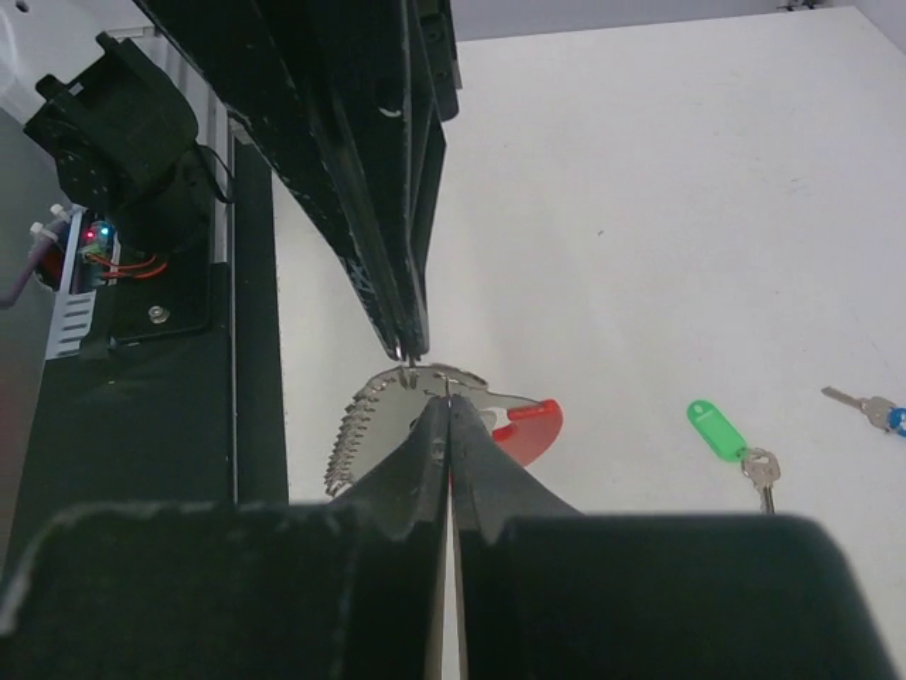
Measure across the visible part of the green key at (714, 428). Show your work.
Real span ~ 4.7 cm
Edges: (692, 403), (740, 458)
Span in pixels = sqrt((740 - 692)**2 + (458 - 403)**2) = 73 px
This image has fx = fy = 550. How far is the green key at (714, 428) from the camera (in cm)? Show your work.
Distance from the camera = focal length * real span / span in pixels = 550 * 4.7 / 73 = 35.4 cm
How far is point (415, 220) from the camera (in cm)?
17.9
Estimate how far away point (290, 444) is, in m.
0.37
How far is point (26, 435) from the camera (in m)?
0.36
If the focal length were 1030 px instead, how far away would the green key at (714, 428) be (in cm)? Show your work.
Distance from the camera = focal length * real span / span in pixels = 1030 * 4.7 / 73 = 66.3 cm
